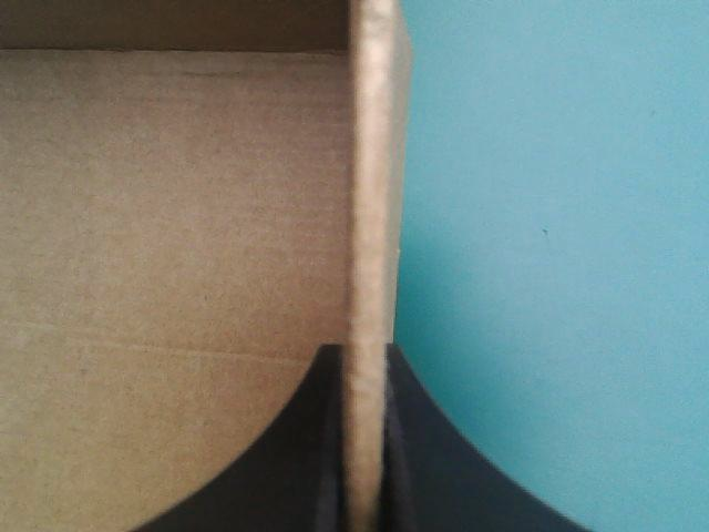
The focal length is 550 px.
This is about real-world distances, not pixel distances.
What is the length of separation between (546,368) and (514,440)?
40 millimetres

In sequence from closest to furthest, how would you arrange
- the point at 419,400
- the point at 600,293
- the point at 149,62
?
1. the point at 419,400
2. the point at 149,62
3. the point at 600,293

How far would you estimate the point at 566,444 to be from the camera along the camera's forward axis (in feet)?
0.90

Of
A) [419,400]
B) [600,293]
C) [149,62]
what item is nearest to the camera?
[419,400]

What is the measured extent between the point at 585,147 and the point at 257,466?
0.909ft

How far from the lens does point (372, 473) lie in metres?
0.08

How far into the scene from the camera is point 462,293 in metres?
0.30

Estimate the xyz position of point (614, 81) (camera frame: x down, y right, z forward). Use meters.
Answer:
(-0.087, 0.143, 0.303)

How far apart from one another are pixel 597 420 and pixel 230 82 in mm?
233

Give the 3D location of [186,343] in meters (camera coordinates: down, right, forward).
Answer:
(0.034, -0.055, 0.180)

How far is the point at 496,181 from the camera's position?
306 millimetres

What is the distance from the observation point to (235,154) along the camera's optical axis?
6.76 inches

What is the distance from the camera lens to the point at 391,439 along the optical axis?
0.08m

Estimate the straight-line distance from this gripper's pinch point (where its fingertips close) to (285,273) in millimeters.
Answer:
60

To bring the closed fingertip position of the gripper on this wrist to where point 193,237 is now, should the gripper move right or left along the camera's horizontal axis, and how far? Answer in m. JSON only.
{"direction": "left", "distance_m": 0.053}

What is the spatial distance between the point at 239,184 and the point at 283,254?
2.6 cm

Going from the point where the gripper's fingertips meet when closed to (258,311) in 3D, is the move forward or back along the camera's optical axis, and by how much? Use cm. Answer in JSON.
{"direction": "forward", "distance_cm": 5.3}

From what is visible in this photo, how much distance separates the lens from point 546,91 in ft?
1.02

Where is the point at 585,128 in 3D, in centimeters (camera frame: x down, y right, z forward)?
(-6.1, 12.7, 30.1)

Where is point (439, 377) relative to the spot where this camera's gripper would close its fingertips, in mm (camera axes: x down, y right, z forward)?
(41, 44, 169)

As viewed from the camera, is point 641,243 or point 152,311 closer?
point 152,311

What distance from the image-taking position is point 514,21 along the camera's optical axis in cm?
32.3

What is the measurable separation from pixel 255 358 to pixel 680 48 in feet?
0.92

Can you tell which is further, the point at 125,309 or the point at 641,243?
the point at 641,243

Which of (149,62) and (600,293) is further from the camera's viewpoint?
(600,293)

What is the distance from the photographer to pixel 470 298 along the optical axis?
0.30m

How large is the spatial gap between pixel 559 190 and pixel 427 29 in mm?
126
